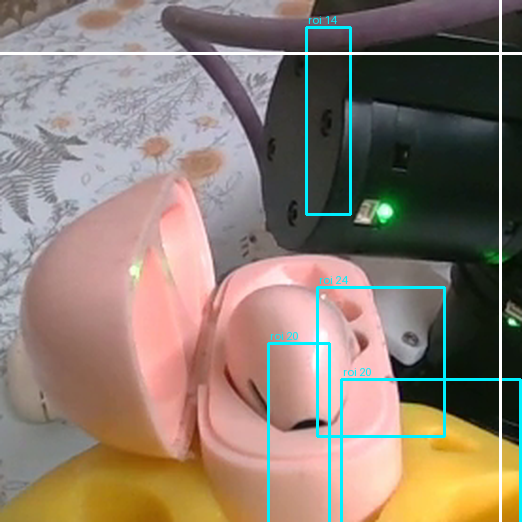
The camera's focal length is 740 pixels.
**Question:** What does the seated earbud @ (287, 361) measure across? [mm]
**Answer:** 13 mm

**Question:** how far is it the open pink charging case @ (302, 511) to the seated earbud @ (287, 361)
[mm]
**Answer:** Straight line: 13 mm.

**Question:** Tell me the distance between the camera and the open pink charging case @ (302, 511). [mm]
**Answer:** Somewhere near 65 mm.

